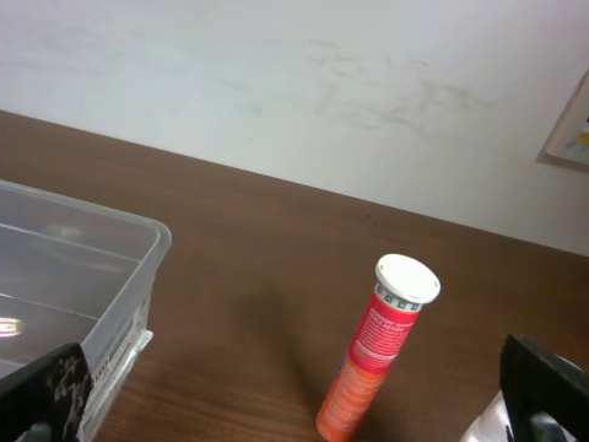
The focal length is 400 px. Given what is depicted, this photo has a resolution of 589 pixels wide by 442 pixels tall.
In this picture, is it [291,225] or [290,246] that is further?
[291,225]

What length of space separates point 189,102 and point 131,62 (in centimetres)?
9.7

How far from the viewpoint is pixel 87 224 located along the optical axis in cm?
26.3

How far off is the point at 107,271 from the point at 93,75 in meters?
0.42

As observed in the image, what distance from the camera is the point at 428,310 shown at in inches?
16.90

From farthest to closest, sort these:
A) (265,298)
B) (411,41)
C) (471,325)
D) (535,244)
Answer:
1. (535,244)
2. (411,41)
3. (471,325)
4. (265,298)

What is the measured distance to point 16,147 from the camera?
51.4cm

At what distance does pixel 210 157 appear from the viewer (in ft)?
2.05

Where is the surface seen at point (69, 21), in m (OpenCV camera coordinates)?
(-0.316, -0.280, 0.540)

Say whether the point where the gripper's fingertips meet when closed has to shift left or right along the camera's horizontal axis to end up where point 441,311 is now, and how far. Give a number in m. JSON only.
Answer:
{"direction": "right", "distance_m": 0.161}

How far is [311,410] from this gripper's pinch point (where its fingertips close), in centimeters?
21.8

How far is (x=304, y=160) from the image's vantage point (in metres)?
0.62

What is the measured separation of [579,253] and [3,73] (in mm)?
947

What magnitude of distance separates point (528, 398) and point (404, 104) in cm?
53.7

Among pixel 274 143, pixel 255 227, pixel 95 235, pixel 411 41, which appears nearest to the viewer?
pixel 95 235

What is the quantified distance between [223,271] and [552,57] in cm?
49.8

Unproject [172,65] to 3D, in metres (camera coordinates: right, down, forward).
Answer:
(-0.175, -0.222, 0.561)

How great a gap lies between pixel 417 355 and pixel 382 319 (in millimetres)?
183

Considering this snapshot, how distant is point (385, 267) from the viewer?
209 millimetres

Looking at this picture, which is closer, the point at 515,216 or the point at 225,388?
the point at 225,388

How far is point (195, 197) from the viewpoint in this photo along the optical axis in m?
0.52

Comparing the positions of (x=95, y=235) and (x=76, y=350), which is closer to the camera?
(x=76, y=350)

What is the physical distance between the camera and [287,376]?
0.31 m

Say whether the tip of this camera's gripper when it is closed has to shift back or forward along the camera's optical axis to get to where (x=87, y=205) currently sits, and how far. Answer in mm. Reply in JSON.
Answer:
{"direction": "forward", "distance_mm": 166}

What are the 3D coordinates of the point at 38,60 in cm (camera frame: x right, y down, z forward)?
(-37.9, -23.7, 56.8)

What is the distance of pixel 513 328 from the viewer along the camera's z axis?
43.9 cm

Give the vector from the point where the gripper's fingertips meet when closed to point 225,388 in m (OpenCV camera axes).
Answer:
(-0.046, 0.086, 0.190)
